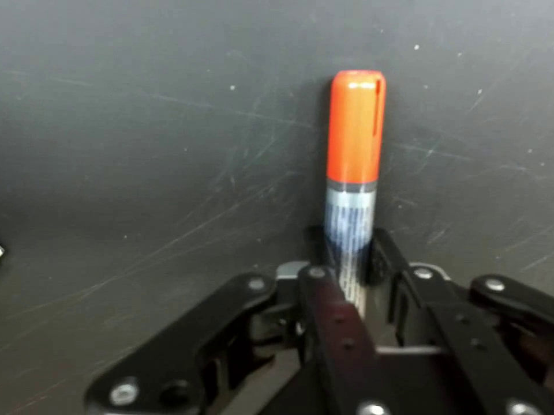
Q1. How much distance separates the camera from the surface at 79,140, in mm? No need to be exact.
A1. 155 mm.

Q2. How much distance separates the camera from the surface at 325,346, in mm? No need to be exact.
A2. 88 mm.

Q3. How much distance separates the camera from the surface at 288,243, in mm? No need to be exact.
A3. 175 mm.

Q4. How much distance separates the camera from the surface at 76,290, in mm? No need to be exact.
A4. 179 mm.

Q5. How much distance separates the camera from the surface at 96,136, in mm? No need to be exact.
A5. 155 mm.

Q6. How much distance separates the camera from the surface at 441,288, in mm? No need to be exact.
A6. 121 mm.

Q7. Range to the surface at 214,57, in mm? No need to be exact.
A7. 146 mm.

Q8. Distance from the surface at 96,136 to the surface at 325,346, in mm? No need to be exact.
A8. 115 mm.

